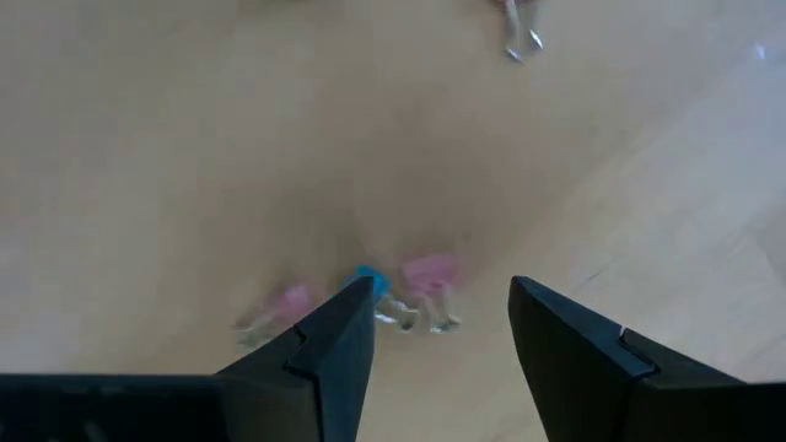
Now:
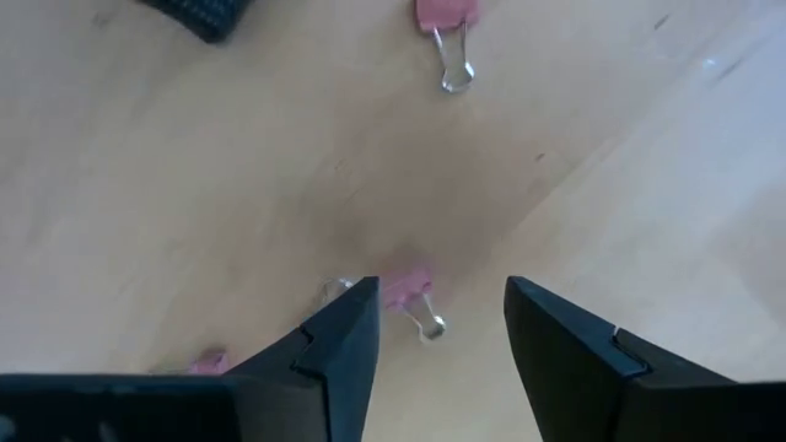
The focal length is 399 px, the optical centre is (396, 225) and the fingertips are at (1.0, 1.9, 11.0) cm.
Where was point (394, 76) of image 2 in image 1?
[465, 45]
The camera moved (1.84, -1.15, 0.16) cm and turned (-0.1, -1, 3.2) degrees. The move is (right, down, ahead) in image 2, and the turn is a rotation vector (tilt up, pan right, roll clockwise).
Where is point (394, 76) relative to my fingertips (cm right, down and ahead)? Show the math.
Match in image 1: (465, 45)
Lens distortion: small
Without the rotation = (465, 45) rotated by (0.1, 1, -3.2) degrees = (462, 40)
Disparity in x = 462 - 394 = 68 px
Pixels from centre = 462 - 396 = 66 px
Depth = (focal length × move right - pixels from centre × move ahead) / disparity = (399 × 1.84 - 66 × 0.16) / 68 = (734.16 - 10.56) / 68 = 723.6 / 68 = 10.6 cm
Right of the camera = (x - centre x) × depth / focal length = (394 - 396) × 10.6 / 399 = -0.1 cm
Down from the camera = (y - centre y) × depth / focal length = (76 - 225) × 10.6 / 399 = -4.0 cm
Offset = (right, down, depth) - fingertips = (-0.1, -4.0, 10.6) - (1.0, 1.9, 11.0) = (-1.1, -5.9, -0.4) cm
Would closing now pinch that exact spot? no
